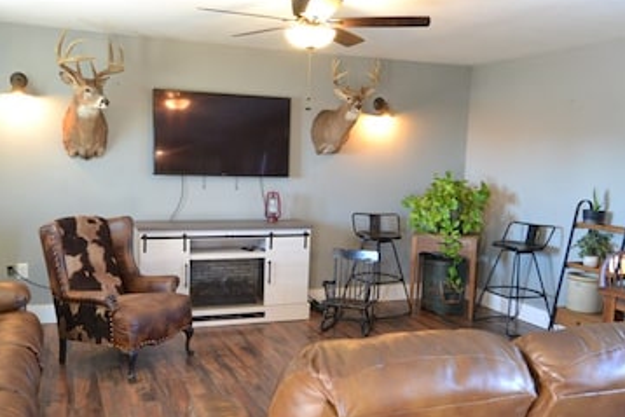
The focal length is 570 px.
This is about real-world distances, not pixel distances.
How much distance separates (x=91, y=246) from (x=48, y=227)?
32 cm

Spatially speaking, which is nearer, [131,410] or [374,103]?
[131,410]

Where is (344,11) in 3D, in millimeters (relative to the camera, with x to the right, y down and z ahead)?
(206, -1319, 3888)

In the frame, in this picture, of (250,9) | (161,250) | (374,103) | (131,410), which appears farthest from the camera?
(374,103)

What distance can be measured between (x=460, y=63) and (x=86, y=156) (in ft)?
12.3

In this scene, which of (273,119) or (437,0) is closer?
(437,0)

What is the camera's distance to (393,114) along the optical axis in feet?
19.0

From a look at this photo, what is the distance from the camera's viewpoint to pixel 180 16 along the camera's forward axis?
4.06 m

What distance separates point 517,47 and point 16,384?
4.56 metres

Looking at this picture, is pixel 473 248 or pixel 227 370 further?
pixel 473 248

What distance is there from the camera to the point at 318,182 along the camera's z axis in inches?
219

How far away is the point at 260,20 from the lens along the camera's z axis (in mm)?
4144

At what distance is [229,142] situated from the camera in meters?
5.09

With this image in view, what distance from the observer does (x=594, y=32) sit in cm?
441

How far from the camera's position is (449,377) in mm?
1401

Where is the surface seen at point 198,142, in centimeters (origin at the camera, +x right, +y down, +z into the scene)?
(-101, -58, 498)

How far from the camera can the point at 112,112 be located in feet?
15.6

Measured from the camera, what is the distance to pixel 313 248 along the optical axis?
18.3ft

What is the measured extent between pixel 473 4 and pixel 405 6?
0.41 meters

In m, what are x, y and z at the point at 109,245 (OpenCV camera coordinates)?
(-1.49, 0.27, 4.09)

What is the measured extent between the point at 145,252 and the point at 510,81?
378 centimetres

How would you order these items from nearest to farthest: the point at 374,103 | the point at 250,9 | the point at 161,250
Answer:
the point at 250,9 → the point at 161,250 → the point at 374,103

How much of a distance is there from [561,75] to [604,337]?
3988mm
